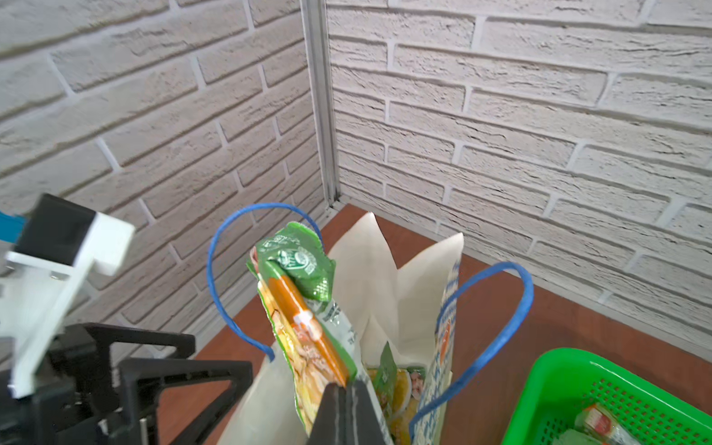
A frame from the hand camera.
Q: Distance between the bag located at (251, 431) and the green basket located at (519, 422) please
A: Approx. 29.7 centimeters.
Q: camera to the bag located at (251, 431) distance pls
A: Approx. 22.4 centimeters.
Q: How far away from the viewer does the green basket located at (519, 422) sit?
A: Approx. 34.6 centimeters.
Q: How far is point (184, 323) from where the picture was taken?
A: Approx. 56.2 centimeters.
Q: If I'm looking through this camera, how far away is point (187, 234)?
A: Approx. 51.0 centimeters.
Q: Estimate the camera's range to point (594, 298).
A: Approx. 56.1 centimeters.
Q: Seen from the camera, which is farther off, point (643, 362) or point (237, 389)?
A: Point (643, 362).
